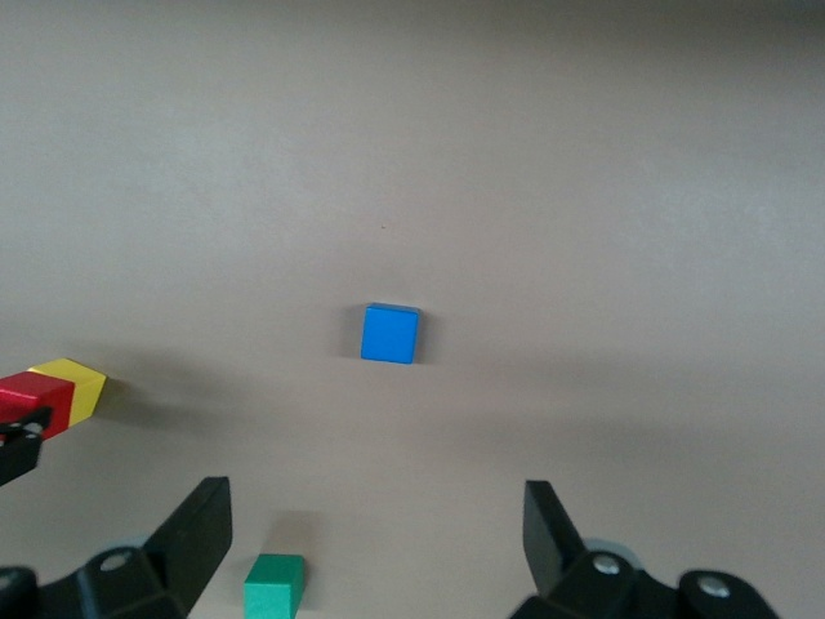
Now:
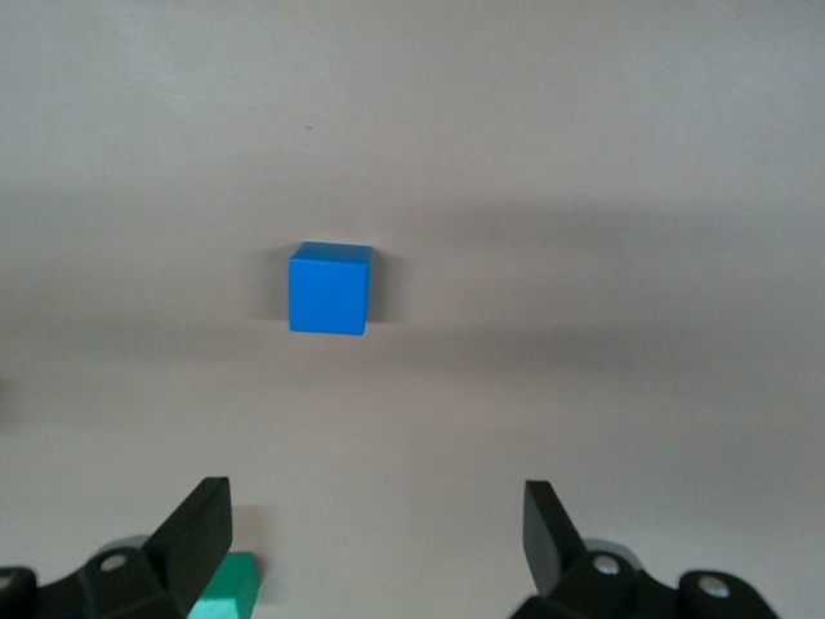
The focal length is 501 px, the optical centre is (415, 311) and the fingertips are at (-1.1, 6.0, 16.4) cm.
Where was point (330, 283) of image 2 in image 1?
[392, 325]
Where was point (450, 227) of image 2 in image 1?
[475, 298]
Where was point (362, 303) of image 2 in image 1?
[412, 341]
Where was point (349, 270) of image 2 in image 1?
[405, 317]
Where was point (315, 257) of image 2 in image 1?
[381, 308]
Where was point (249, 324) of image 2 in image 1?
[328, 356]
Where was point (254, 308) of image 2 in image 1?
[333, 346]
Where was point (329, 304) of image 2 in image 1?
[390, 339]
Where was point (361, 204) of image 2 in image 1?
[414, 279]
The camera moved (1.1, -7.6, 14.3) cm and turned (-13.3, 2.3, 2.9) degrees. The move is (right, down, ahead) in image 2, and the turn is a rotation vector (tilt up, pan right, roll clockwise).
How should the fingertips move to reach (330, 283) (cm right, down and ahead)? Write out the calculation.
Same point in image 1: (392, 325)
Lens distortion: small
Corrected for the turn = (392, 325) rotated by (13.3, -2.3, -2.9) degrees = (369, 209)
Parallax in y = 209 − 283 = -74 px
Pixels from centre = 209 − 311 = -102 px
Depth = (focal length × move down − pixels from centre × move ahead) ÷ parallax = (501 × (-7.6) − (-102) × 14.3) ÷ (-74) = (-3807.6 − (-1458.6)) ÷ (-74) = -2349 ÷ (-74) = 31.7 cm
Right of the camera = (x − centre x) × depth ÷ focal length = (330 − 415) × 31.7 ÷ 501 = -5.4 cm
Down from the camera = (y − centre y) × depth ÷ focal length = (283 − 311) × 31.7 ÷ 501 = -1.8 cm
From the fingertips = (right, down, depth) − fingertips = (-5.4, -1.8, 31.7) − (-1.1, 6.0, 16.4) = (-4.3, -7.8, 15.3) cm
Between the fingers? no
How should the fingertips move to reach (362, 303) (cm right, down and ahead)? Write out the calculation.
Same point in image 1: (412, 341)
Lens distortion: small
Corrected for the turn = (412, 341) rotated by (13.3, -2.3, -2.9) degrees = (390, 224)
Parallax in y = 224 − 303 = -79 px
Pixels from centre = 224 − 311 = -87 px
Depth = (focal length × move down − pixels from centre × move ahead) ÷ parallax = (501 × (-7.6) − (-87) × 14.3) ÷ (-79) = (-3807.6 − (-1244.1)) ÷ (-79) = -2563.5 ÷ (-79) = 32.4 cm
Right of the camera = (x − centre x) × depth ÷ focal length = (362 − 415) × 32.4 ÷ 501 = -3.4 cm
Down from the camera = (y − centre y) × depth ÷ focal length = (303 − 311) × 32.4 ÷ 501 = -0.5 cm
From the fingertips = (right, down, depth) − fingertips = (-3.4, -0.5, 32.4) − (-1.1, 6.0, 16.4) = (-2.3, -6.5, 16.0) cm
Between the fingers? no
